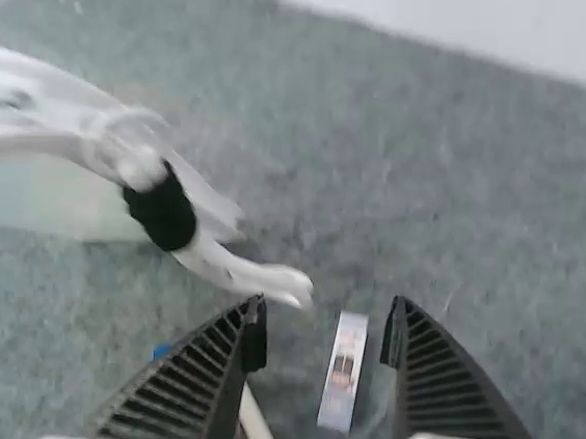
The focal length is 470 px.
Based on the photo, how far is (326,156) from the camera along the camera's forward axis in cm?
34.7

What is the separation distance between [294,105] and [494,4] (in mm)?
172

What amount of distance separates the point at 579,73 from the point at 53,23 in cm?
48.8

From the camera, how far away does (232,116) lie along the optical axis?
0.382m

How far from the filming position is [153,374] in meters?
0.093

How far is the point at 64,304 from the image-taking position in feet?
0.987

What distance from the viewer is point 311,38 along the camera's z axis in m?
0.427

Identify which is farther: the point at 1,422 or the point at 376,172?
the point at 376,172

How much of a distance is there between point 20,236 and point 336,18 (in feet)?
1.063

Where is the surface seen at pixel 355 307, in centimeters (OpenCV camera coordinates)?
(3.7, 5.2, 27.7)

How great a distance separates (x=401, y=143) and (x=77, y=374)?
0.261m

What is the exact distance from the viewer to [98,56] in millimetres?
443

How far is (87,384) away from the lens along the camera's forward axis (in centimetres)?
27.2

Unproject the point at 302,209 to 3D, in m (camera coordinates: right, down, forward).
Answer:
(0.007, -0.007, 0.322)

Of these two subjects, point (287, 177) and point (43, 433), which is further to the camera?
point (287, 177)

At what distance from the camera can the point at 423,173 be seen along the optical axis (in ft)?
1.076

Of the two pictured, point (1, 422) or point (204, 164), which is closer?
point (1, 422)

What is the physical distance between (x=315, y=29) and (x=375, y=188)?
0.193 meters

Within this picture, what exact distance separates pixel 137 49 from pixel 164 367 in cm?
41.4

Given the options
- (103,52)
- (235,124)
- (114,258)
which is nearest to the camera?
(114,258)

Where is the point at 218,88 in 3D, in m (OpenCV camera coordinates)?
(-0.063, -0.112, 0.402)

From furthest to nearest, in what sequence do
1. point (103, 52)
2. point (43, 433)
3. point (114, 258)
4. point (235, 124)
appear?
point (103, 52), point (235, 124), point (114, 258), point (43, 433)

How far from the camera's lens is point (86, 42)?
457mm
